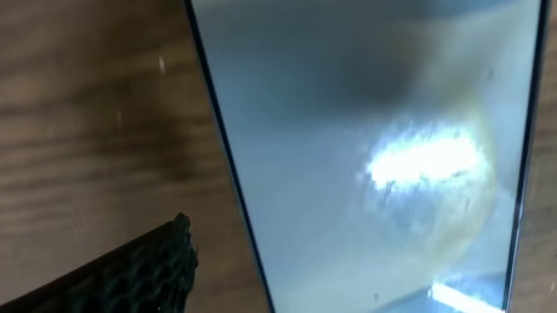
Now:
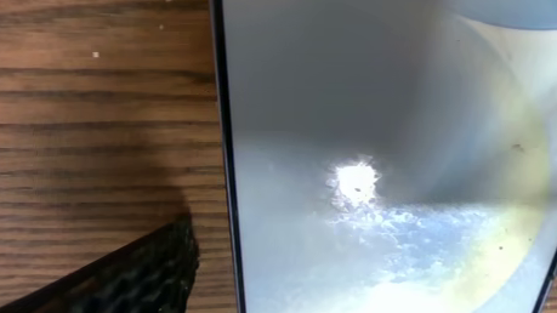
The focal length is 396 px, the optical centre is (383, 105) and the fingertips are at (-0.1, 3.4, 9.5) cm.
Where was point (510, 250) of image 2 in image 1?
[476, 203]
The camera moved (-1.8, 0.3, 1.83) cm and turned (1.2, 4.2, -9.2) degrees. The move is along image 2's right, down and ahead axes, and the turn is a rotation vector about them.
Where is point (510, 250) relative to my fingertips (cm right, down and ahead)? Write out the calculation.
Same point in image 1: (476, 203)
Lens distortion: small
Corrected for the turn = (476, 203) rotated by (-1.2, -4.2, 9.2) degrees = (429, 222)
Disparity in x = 429 - 510 = -81 px
Pixels from centre = 429 - 383 = 46 px
Depth = (focal length × move right - pixels from centre × move ahead) / disparity = (396 × (-1.8) - 46 × 1.83) / (-81) = (-712.8 - 84.18) / (-81) = -796.98 / (-81) = 9.8 cm
Right of the camera = (x - centre x) × depth / focal length = (510 - 383) × 9.8 / 396 = 3.1 cm
Down from the camera = (y - centre y) × depth / focal length = (250 - 105) × 9.8 / 396 = 3.6 cm
From the fingertips = (right, down, depth) - fingertips = (3.1, 3.6, 9.8) - (-0.1, 3.4, 9.5) = (3.2, 0.2, 0.3) cm
Between the fingers? maybe
